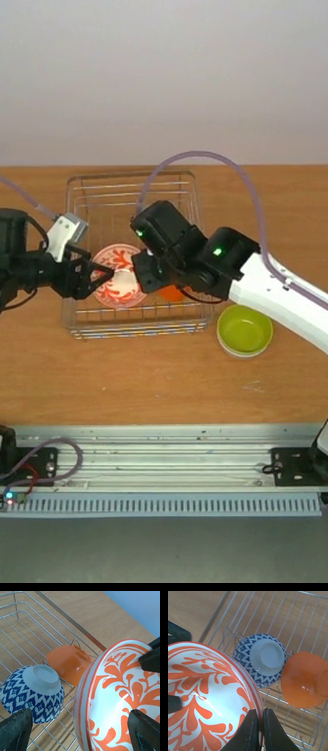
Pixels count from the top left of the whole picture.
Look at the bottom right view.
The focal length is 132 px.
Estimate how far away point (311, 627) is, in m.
0.361
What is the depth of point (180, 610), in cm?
42.6
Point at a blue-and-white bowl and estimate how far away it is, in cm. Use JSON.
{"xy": [262, 659], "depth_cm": 22.3}
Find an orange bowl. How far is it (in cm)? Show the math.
Position in the image: (307, 679)
Endpoints: (308, 652), (308, 708)
Apparent size = 708 - 652 = 56 px
Physical size ≈ 10.3 cm
Distance from the camera = focal length * physical size / apparent size = 132 * 10.3 / 56 = 24.3 cm
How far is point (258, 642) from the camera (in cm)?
23.4
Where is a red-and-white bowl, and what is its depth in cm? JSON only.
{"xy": [203, 701], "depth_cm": 14.4}
